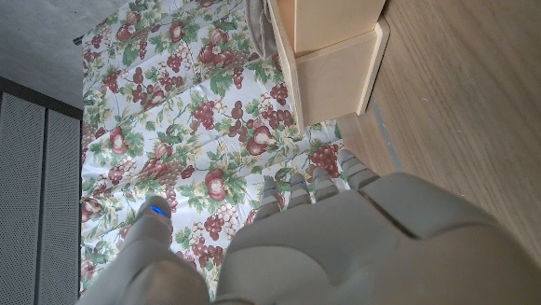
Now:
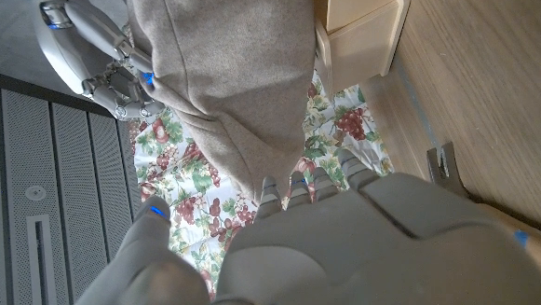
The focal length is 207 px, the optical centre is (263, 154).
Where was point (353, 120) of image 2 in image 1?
[328, 156]
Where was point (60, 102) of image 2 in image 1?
[14, 93]
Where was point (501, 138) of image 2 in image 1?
[494, 214]
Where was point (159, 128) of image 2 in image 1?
[117, 137]
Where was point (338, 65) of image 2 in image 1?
[308, 95]
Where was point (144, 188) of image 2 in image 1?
[88, 204]
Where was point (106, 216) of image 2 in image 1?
[46, 230]
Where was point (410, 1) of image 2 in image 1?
[389, 34]
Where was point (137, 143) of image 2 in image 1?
[89, 150]
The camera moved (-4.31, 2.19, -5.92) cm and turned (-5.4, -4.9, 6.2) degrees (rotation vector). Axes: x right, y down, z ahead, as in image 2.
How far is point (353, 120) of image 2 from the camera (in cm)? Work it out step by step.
Same point in image 1: (328, 156)
Lens distortion: small
Without the rotation = (328, 156) rotated by (5.4, 4.9, -6.2) degrees = (347, 128)
Shift in y = 128 - 120 = 8 px, too small to triangulate
Depth by eye ≈ 60.8 cm
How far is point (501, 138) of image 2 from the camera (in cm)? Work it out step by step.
Same point in image 1: (494, 214)
Lens distortion: small
Without the rotation = (494, 214) rotated by (5.4, 4.9, -6.2) degrees = (538, 170)
Shift in x = 538 - 501 = 37 px
Pixels from centre = 538 - 263 = 275 px
Depth = (focal length × move right - pixels from centre × move ahead) / shift = (207 × (-4.31) - 275 × (-5.92)) / 37 = (-892.17 - (-1628)) / 37 = 735.83 / 37 = 19.9 cm
